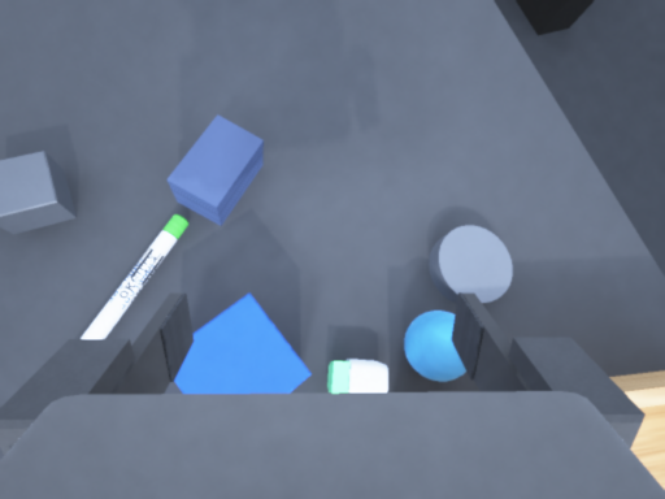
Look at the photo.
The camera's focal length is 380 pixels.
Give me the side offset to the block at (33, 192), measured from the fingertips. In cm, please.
15 cm to the left
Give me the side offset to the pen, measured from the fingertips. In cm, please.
10 cm to the left
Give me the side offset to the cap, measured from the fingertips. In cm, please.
9 cm to the right
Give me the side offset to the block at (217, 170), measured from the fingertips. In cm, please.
6 cm to the left
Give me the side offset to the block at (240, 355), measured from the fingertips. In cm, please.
4 cm to the left
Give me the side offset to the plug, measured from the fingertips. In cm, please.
2 cm to the right
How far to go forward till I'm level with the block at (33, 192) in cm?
9 cm
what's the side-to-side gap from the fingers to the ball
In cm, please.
6 cm to the right
